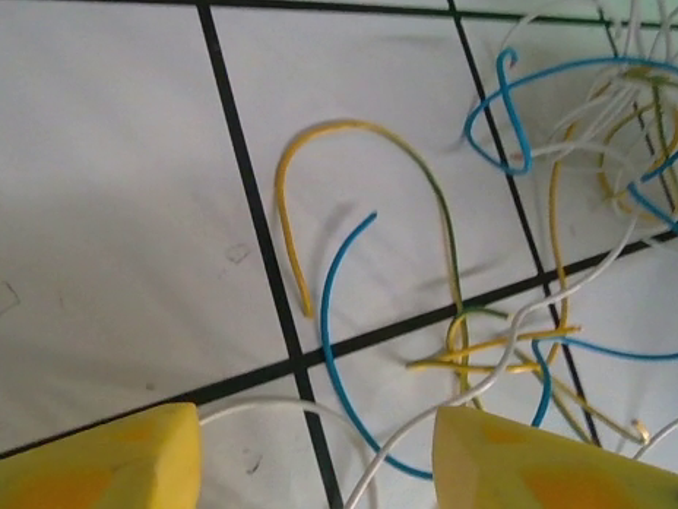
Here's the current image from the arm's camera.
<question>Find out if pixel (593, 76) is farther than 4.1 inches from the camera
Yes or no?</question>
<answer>Yes.</answer>
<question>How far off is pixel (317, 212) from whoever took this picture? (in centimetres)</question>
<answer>15.8 centimetres.</answer>
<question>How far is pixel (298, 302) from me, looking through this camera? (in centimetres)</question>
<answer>14.9 centimetres.</answer>
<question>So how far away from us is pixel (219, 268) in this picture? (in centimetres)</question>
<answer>13.9 centimetres.</answer>
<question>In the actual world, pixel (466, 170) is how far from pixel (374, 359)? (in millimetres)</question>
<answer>74 millimetres.</answer>
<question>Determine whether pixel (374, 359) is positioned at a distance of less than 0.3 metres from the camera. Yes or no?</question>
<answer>Yes.</answer>
